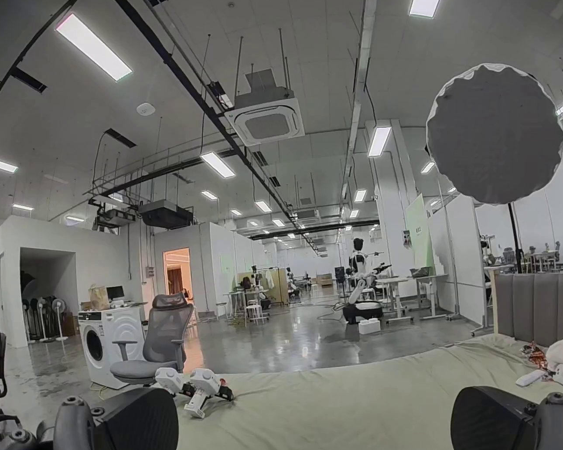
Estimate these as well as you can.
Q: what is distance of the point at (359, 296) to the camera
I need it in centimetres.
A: Looks like 411.0 cm.
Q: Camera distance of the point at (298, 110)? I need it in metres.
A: 3.366 m, roughly.
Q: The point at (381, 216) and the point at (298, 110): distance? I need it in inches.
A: They're about 151.6 in apart.
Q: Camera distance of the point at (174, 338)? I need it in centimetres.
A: About 186.6 cm.
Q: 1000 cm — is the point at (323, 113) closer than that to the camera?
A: yep
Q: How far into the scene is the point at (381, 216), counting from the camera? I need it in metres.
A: I'd say 6.071 m.
